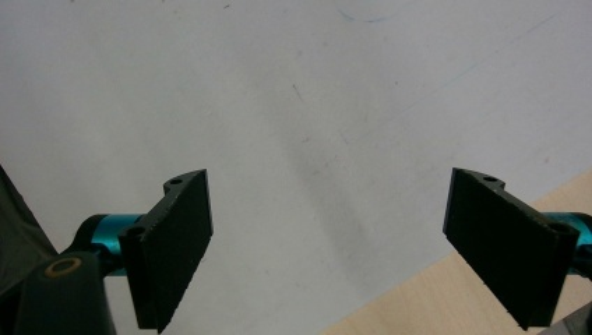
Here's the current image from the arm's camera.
depth from camera for the white cover at (293, 90)
A. 382 millimetres
B. 584 millimetres
C. 163 millimetres
D. 249 millimetres
D.
depth from camera for pixel (136, 231)
A. 35 millimetres
B. 67 millimetres
B.
depth from camera for pixel (62, 249)
A. 248 millimetres
B. 360 millimetres
A.
depth from camera for pixel (492, 225)
A. 42 millimetres
B. 156 millimetres
C. 300 millimetres
D. 81 millimetres
D.
depth from camera for pixel (335, 313)
A. 256 millimetres
B. 160 millimetres
C. 411 millimetres
A.
depth from camera for pixel (279, 194)
A. 479 millimetres
B. 911 millimetres
C. 252 millimetres
C.
